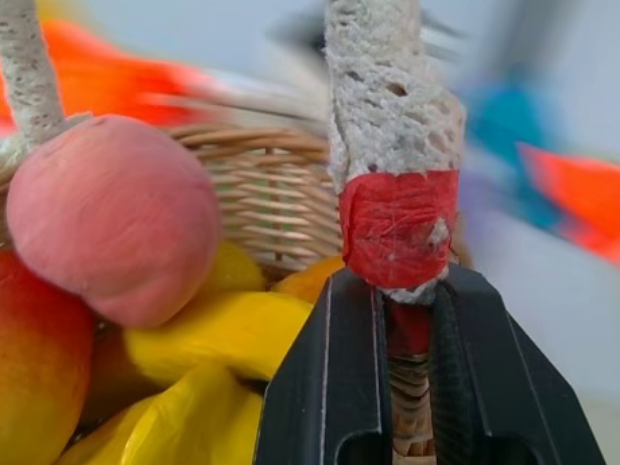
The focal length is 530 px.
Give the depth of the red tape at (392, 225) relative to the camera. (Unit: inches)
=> 2.9 in
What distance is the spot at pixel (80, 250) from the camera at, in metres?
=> 0.157 m
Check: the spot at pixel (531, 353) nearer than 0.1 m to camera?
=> yep
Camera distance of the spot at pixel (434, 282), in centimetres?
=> 7.6 cm
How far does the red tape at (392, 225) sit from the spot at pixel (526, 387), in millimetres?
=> 27 mm
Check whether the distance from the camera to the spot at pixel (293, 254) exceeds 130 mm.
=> yep
